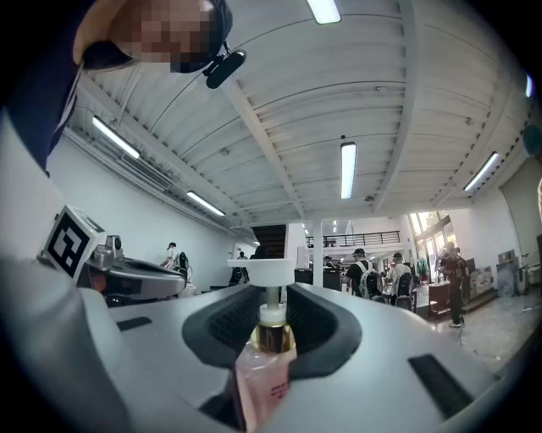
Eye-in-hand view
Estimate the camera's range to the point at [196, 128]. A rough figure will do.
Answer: 160 cm or so.
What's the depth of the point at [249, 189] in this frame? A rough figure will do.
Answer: Estimated at 304 cm.
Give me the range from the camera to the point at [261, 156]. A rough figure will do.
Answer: It's roughly 210 cm from the lens.
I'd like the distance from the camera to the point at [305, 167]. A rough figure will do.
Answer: Roughly 222 cm from the viewpoint.
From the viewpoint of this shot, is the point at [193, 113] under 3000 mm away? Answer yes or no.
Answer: Yes
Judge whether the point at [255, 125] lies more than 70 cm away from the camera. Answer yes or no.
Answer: Yes
